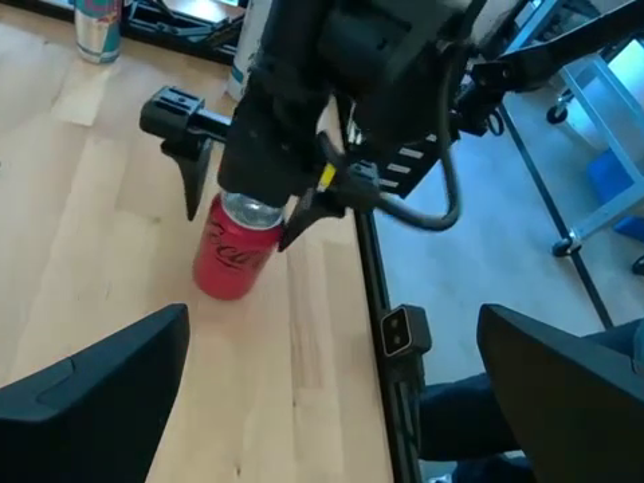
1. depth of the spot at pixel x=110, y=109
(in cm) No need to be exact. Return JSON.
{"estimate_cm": 51}
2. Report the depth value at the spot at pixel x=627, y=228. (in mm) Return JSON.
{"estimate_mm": 2442}
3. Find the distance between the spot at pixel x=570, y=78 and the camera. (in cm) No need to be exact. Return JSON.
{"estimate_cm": 249}
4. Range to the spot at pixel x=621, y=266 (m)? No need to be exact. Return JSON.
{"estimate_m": 2.29}
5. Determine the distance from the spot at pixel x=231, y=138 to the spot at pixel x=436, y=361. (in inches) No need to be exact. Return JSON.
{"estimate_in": 56}
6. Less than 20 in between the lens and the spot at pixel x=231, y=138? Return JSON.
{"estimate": true}
